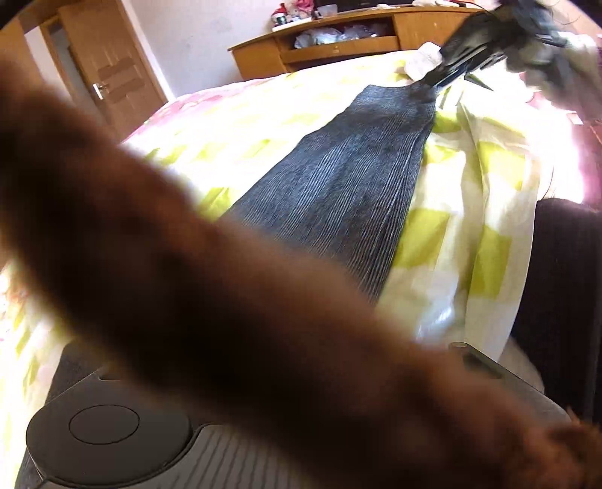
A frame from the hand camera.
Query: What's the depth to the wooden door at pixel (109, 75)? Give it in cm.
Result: 171.9 cm.
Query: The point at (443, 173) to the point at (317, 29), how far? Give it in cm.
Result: 131.9 cm.
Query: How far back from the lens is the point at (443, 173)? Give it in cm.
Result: 21.4 cm.
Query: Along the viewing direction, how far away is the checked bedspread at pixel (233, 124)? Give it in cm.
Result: 45.5 cm.
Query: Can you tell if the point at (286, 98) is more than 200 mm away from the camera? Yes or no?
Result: Yes.
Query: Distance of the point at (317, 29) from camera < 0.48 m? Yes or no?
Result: No.
